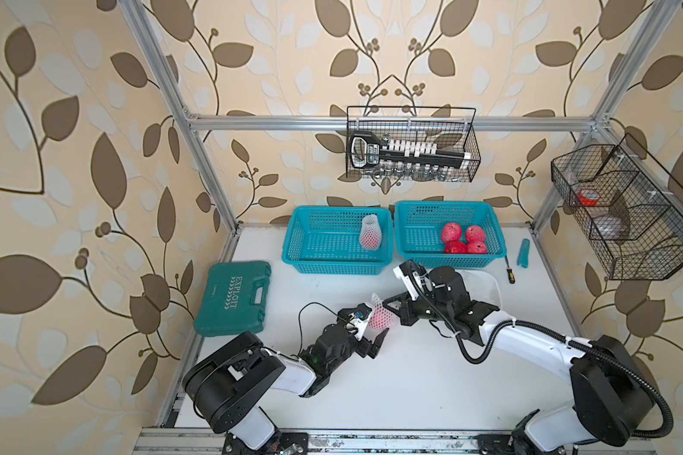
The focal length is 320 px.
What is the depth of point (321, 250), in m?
1.16
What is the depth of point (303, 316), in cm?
75.8
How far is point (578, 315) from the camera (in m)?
1.03
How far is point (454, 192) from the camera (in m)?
1.15
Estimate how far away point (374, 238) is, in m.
1.11
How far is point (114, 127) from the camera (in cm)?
70.5
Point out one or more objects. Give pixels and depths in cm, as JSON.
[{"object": "red tape roll", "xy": [589, 197], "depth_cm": 82.4}, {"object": "black handled screwdriver", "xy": [512, 279], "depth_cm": 105.9}, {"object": "black white tool set", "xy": [369, 149], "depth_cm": 85.1}, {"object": "green plastic tool case", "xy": [234, 301], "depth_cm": 96.3}, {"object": "side black wire basket", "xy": [641, 225], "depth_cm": 74.8}, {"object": "back black wire basket", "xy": [396, 144], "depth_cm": 82.6}]
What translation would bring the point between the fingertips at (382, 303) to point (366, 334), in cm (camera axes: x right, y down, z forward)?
-4.3, 6.9, -4.7
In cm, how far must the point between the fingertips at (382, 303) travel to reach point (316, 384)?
26.0
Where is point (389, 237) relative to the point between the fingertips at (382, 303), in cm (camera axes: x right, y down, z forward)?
3.6, -18.6, 23.2
